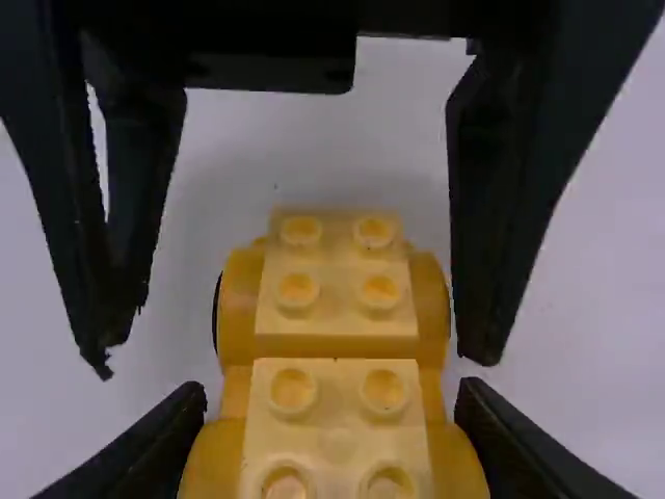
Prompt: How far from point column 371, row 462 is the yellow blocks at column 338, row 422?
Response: 0.8 cm.

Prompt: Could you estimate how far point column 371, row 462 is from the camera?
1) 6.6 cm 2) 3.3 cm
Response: 1

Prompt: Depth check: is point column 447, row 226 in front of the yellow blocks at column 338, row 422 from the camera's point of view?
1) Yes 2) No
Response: 2

